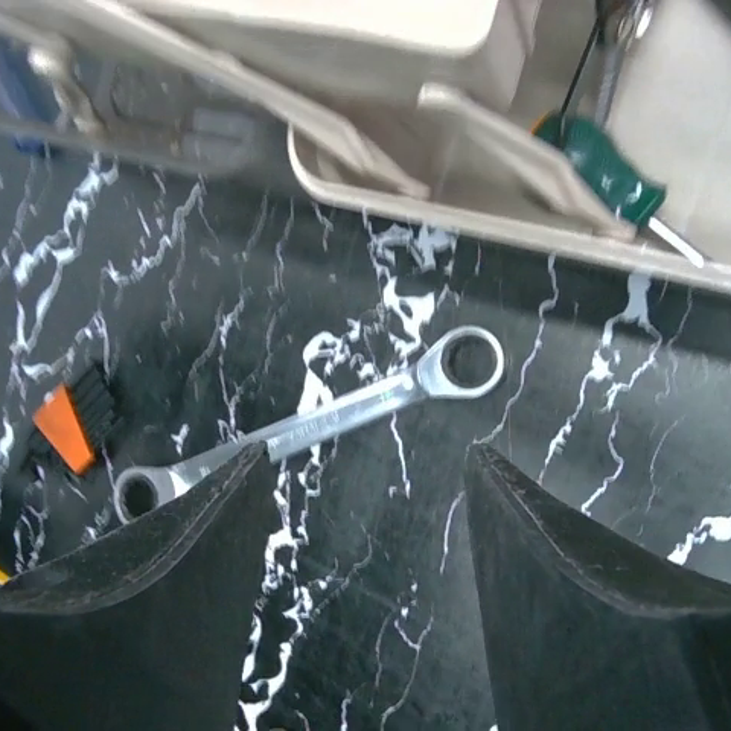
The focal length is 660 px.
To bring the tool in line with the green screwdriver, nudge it right.
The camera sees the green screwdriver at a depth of 26 centimetres.
